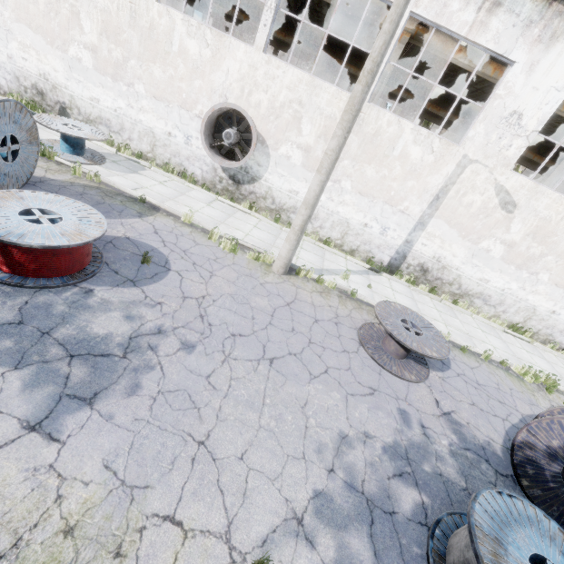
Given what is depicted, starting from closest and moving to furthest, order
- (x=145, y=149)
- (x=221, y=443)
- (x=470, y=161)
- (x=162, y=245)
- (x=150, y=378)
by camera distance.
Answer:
1. (x=221, y=443)
2. (x=150, y=378)
3. (x=162, y=245)
4. (x=470, y=161)
5. (x=145, y=149)

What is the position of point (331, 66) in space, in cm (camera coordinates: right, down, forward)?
(426, -1837, 2498)

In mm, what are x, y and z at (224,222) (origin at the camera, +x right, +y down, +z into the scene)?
(-2097, -2193, 10648)

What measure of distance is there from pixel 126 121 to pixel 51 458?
13.0 m

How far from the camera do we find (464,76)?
1887 centimetres

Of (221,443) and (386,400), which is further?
(386,400)

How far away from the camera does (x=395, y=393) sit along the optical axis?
647cm

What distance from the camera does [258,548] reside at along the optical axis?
3.31 metres

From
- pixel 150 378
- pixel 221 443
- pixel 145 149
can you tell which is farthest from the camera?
pixel 145 149

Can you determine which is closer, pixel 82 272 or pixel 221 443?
pixel 221 443

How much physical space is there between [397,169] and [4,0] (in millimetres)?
16167

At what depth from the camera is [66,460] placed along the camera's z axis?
328 centimetres

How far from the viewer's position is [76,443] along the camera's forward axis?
11.3 ft

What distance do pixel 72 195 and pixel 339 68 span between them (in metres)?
25.5

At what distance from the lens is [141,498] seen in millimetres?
3266

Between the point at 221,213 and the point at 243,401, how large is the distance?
26.4 ft

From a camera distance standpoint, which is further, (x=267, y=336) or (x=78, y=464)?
(x=267, y=336)

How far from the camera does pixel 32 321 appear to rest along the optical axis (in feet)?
14.8

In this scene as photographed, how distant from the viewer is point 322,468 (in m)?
4.39

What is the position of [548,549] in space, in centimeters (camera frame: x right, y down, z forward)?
(343, 344, 373)

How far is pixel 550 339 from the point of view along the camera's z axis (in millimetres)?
13172

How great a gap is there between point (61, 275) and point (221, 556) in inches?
203

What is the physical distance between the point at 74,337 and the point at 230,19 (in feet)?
101
